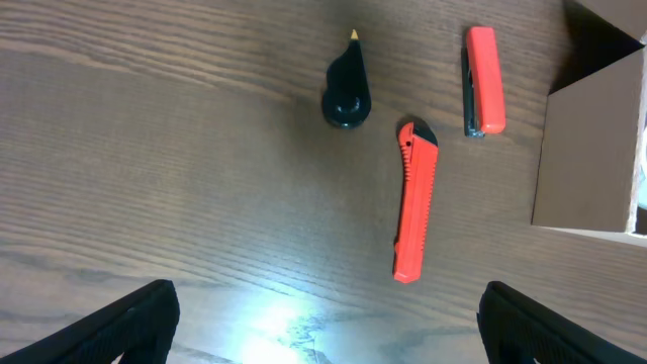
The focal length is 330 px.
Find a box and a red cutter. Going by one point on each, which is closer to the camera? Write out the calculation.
Box: at (596, 109), depth ≈ 26.3 cm
Red cutter: at (417, 138), depth ≈ 30.7 cm
Depths: 26.3 < 30.7
Closer: box
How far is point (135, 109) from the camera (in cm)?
31.6
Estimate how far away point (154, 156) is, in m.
0.312
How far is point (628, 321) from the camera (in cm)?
31.5
